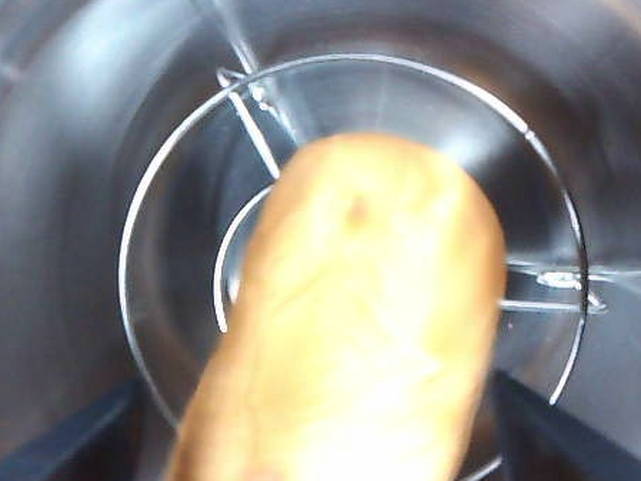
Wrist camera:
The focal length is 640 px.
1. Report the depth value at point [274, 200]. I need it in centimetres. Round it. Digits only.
11
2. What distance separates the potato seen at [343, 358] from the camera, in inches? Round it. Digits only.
4
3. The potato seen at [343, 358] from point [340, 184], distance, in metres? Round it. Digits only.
0.03
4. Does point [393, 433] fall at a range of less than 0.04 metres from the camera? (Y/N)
N
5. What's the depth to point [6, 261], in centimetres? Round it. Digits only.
13
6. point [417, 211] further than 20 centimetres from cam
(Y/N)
N
